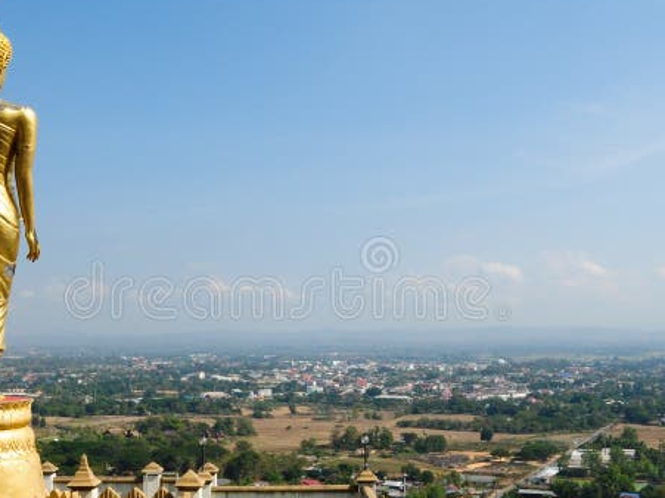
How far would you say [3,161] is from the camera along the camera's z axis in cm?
1352

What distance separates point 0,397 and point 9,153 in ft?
13.9

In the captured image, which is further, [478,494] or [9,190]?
[478,494]

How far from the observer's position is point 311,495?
1787cm

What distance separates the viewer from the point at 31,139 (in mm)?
13622

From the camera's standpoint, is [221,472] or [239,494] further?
[221,472]

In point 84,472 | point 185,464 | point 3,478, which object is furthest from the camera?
point 185,464

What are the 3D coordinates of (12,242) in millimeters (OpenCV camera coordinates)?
(-5675, -114, 13628)

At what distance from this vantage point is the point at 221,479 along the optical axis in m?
69.1

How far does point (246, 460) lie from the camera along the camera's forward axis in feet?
239

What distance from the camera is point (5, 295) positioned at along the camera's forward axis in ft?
45.0

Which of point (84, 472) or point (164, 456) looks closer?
point (84, 472)

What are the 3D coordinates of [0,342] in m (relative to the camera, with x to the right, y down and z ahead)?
(-5.89, 1.66, 13.57)

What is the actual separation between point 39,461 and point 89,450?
198ft

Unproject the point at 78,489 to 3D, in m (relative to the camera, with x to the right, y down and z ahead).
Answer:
(-4.96, 4.72, 14.94)

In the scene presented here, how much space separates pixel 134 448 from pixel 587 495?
4082 cm

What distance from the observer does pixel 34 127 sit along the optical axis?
1364 centimetres

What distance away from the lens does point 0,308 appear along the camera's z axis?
1369 centimetres

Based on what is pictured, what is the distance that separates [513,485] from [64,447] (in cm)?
4441

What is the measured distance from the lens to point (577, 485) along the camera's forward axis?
74.4 meters

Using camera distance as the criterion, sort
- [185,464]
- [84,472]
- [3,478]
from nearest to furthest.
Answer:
[3,478] → [84,472] → [185,464]

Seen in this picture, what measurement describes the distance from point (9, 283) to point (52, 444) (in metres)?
65.3

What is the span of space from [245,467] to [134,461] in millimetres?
10689
